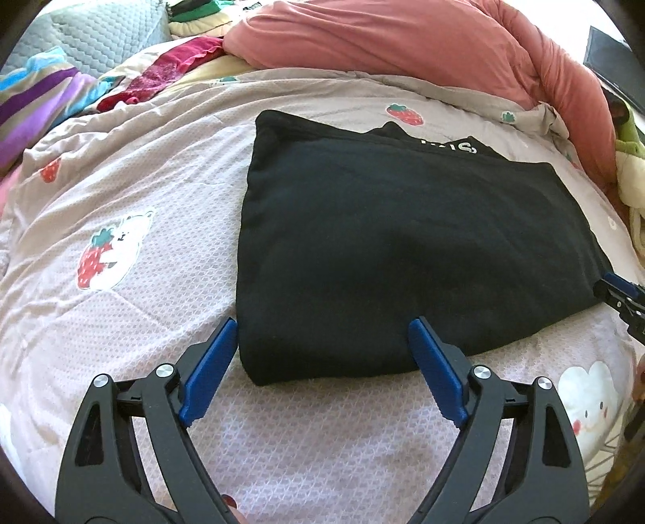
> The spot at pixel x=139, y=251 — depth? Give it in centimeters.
16.3 centimeters
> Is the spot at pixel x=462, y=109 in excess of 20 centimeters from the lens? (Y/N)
Y
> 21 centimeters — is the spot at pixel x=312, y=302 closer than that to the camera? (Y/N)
Y
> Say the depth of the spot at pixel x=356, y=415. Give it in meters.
0.103 meters
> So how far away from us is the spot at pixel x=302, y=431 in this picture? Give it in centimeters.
9.6 centimeters
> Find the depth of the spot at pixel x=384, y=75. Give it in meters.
0.383 meters
